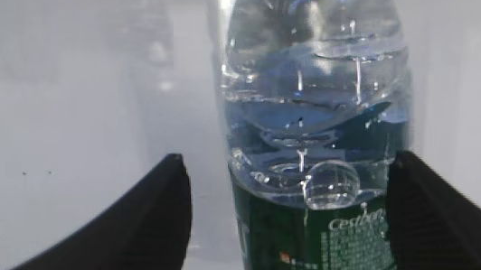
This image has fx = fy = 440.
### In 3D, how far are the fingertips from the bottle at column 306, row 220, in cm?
1.9 cm

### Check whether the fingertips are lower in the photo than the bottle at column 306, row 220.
no

